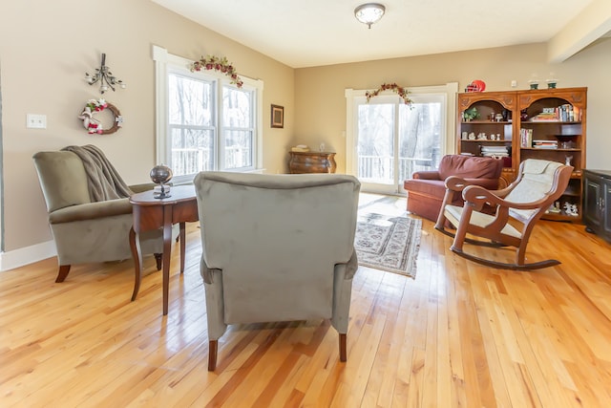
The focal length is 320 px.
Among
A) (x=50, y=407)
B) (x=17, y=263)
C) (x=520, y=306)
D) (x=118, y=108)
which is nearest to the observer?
(x=50, y=407)

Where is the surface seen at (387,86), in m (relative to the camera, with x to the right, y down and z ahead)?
(1.53, -2.20, 6.08)

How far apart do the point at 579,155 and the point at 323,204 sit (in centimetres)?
508

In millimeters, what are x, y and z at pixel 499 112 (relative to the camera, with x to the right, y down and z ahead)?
(3184, -1502, 5312)

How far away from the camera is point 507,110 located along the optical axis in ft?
16.7

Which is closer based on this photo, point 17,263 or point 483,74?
point 17,263

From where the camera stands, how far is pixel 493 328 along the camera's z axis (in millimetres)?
1913

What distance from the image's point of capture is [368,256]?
3.13 meters

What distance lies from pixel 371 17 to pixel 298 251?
11.6 ft

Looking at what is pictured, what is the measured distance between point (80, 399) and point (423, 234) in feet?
11.5

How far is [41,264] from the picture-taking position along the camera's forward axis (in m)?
2.87

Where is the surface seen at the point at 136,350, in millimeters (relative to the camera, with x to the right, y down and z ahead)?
(-874, 758, 1682)

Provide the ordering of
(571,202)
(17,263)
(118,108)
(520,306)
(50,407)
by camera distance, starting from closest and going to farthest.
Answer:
1. (50,407)
2. (520,306)
3. (17,263)
4. (118,108)
5. (571,202)

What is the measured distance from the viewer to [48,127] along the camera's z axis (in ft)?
9.59

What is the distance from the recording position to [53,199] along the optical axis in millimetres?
2459

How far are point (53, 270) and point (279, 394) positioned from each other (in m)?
2.41

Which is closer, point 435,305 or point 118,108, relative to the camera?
point 435,305

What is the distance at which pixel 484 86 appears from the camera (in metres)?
5.20

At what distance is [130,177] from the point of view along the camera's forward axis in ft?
12.2

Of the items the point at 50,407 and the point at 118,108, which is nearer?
the point at 50,407

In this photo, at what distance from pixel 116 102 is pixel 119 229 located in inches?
70.7

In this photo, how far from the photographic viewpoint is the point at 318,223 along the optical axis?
1.40m

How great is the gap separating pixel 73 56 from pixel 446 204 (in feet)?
13.9
